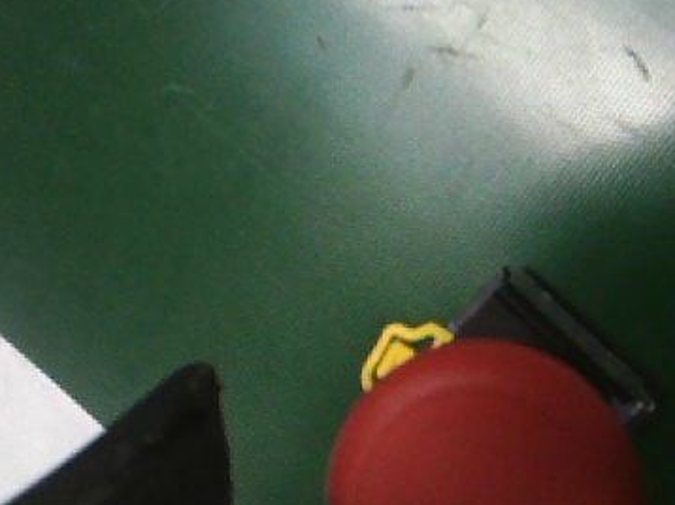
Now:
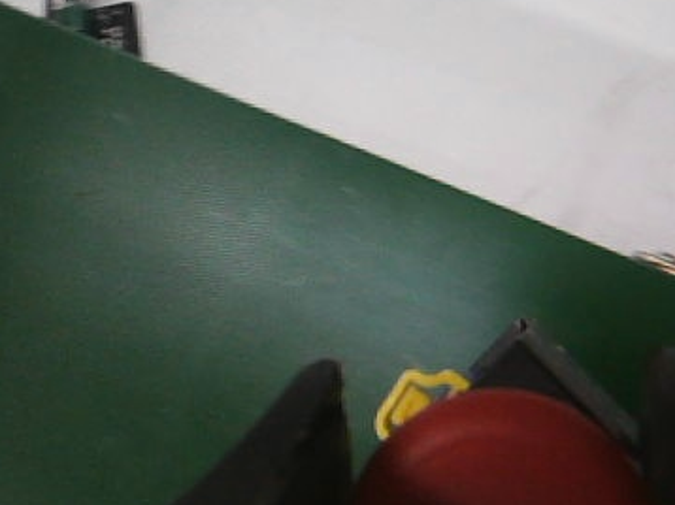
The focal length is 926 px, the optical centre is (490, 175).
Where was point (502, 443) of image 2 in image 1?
moved
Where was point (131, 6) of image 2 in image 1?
out of view
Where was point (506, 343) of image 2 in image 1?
moved
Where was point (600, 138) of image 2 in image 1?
out of view
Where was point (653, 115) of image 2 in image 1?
out of view
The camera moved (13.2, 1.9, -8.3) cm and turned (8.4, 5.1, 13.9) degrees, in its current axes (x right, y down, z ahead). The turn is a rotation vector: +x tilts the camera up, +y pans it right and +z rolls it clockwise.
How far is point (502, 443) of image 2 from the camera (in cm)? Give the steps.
Same point in image 1: it moved, so can't triangulate
Depth ≈ 10.7 cm
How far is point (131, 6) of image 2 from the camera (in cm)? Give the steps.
Same point in image 1: out of view, so can't triangulate
Depth ≈ 33.7 cm
